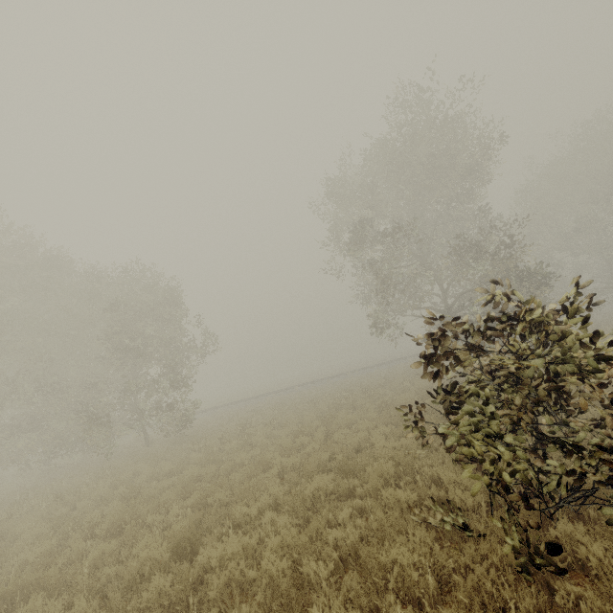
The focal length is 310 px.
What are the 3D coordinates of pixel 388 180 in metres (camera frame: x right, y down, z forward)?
(5.52, -8.49, 20.67)

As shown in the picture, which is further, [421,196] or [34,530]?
[421,196]

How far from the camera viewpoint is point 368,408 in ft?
51.2

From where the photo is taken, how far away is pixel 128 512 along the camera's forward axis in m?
8.04

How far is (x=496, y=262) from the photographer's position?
650 inches

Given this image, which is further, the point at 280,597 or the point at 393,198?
the point at 393,198

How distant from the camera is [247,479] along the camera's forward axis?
31.2ft

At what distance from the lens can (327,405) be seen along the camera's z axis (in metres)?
19.4

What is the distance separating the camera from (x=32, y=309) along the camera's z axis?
1861 cm

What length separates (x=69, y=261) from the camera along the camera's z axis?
1938 cm

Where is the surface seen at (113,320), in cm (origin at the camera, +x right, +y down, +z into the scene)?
(-1098, 79, 1744)

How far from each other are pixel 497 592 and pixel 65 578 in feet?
24.4

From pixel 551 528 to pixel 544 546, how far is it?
3.98ft

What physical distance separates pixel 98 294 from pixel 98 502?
38.2ft

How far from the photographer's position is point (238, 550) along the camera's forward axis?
5254 millimetres

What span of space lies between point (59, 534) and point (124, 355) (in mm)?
10081

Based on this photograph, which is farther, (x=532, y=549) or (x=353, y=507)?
(x=353, y=507)

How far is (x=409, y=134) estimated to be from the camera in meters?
18.8

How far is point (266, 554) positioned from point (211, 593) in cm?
86

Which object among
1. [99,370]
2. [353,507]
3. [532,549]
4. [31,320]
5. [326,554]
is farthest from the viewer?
[99,370]

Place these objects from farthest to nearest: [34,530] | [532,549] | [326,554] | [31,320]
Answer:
1. [31,320]
2. [34,530]
3. [326,554]
4. [532,549]

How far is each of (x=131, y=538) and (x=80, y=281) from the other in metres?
17.4
